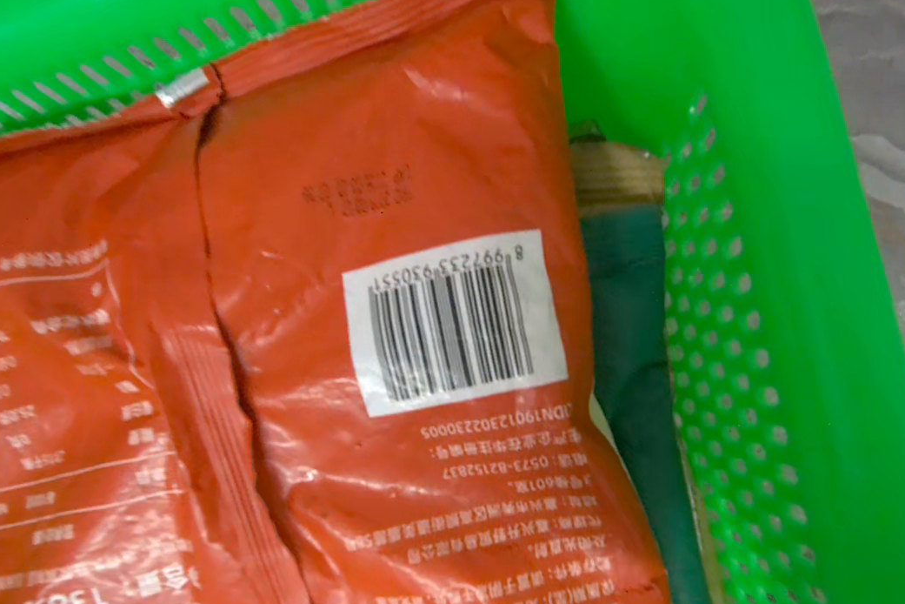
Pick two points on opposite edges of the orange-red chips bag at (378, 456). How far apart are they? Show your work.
Physical size ≈ 7.8 cm
Edges: (260, 479), (589, 417)
Size in pixels = √((589 − 260)² + (479 − 417)²) = 335 px
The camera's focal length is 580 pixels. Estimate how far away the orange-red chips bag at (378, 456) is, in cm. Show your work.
Depth = focal length × physical size ÷ size in pixels = 580 × 7.8 ÷ 335 = 13.5 cm
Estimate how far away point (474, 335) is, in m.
0.13
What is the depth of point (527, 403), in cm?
13.0
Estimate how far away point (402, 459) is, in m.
0.13
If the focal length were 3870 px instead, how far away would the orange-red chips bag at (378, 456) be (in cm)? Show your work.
Depth = focal length × physical size ÷ size in pixels = 3870 × 7.8 ÷ 335 = 90.1 cm
